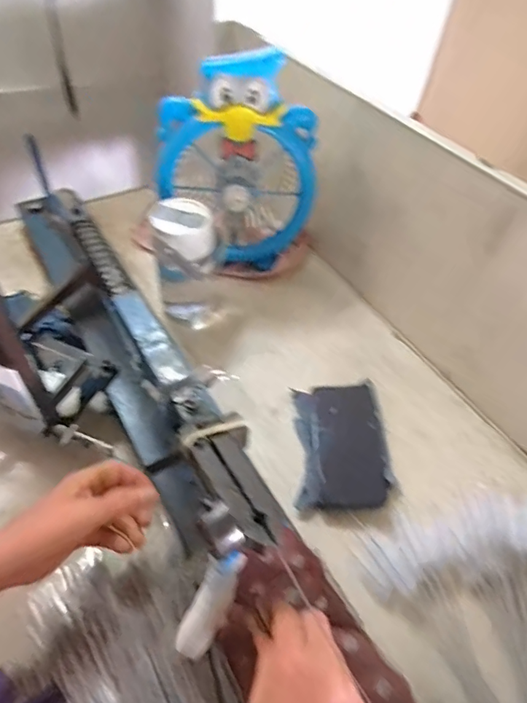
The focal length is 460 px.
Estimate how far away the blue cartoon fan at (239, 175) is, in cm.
68.0
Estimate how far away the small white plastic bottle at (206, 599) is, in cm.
36.3
